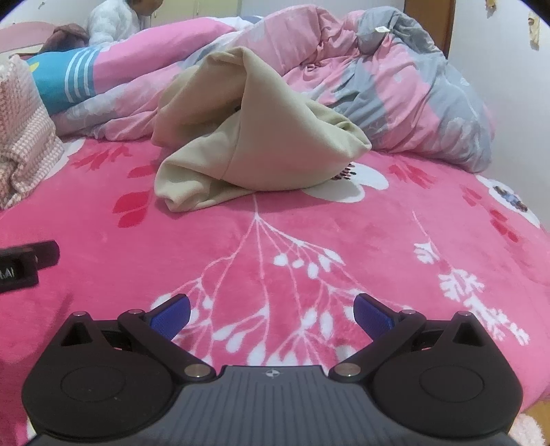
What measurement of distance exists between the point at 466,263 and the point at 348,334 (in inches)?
7.75

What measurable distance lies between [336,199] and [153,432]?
1.057 feet

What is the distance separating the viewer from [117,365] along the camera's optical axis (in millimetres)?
50

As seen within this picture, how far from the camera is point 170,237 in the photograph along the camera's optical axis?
9.47 inches

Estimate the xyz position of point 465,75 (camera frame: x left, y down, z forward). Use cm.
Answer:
(-134.2, -112.6, 113.9)

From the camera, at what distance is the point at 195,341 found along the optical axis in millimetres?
158

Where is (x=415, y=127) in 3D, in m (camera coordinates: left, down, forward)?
(-0.323, -0.248, 0.481)

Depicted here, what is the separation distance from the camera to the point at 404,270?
228 millimetres

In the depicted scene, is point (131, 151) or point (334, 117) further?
point (131, 151)

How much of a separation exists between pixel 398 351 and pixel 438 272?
0.217 metres

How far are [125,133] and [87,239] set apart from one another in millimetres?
315

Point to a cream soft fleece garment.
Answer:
[248,137]

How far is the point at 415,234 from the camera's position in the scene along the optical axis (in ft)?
0.926

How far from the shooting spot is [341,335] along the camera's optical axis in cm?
17.3

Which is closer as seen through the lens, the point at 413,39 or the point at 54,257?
the point at 54,257

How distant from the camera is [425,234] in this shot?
0.936 ft

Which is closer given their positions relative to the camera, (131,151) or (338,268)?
(338,268)

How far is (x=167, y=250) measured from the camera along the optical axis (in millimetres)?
225
